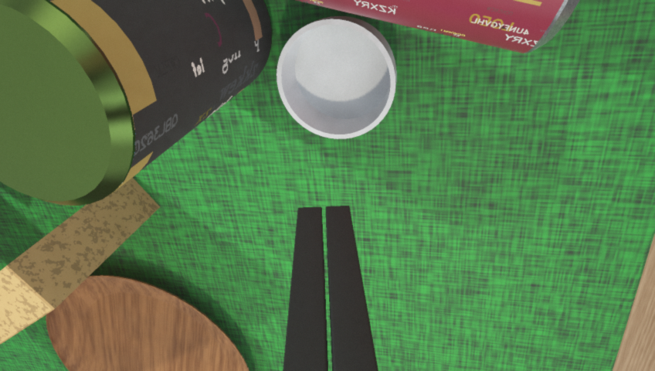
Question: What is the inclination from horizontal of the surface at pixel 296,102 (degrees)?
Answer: approximately 85°

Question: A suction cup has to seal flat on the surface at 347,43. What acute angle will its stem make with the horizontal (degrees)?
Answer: approximately 90°

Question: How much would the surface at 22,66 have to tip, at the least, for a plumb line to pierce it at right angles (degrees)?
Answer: approximately 0°

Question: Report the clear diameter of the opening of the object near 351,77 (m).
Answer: approximately 0.05 meters

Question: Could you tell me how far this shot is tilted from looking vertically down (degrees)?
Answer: approximately 33°

